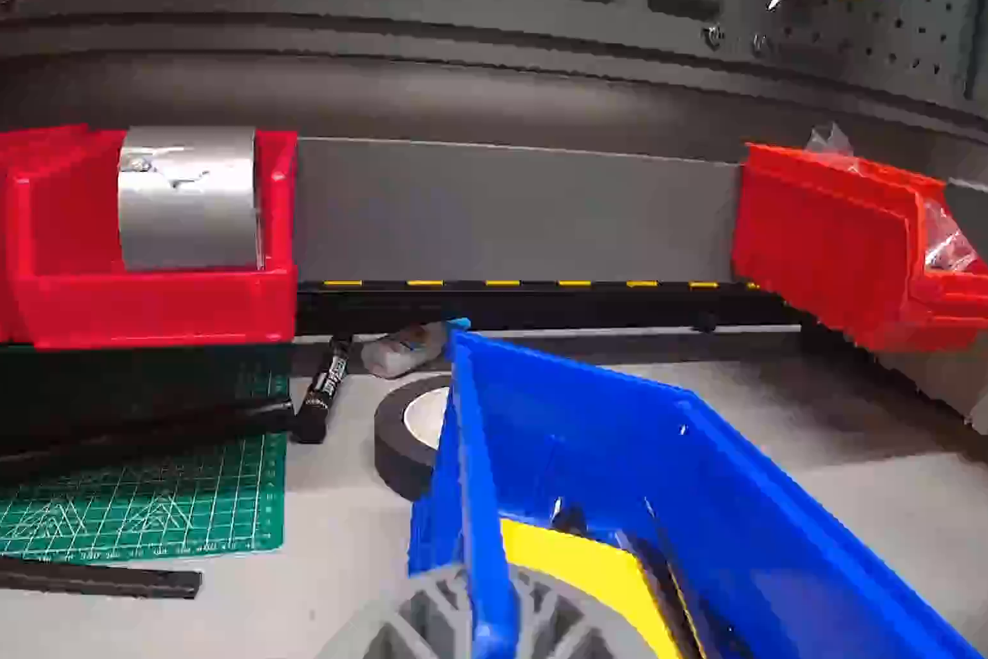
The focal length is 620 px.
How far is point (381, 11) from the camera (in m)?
0.34
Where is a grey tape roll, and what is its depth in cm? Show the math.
Position in the image: (186, 191)
Edges: (118, 199), (256, 196)
Span in the image = sqrt((256 - 118)**2 + (199 - 196)**2) = 138 px
True span ~ 5.0 cm
Depth = focal length * true span / span in the image = 620 * 5.0 / 138 = 22.5 cm
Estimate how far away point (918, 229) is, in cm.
27.5
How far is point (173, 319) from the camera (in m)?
0.23
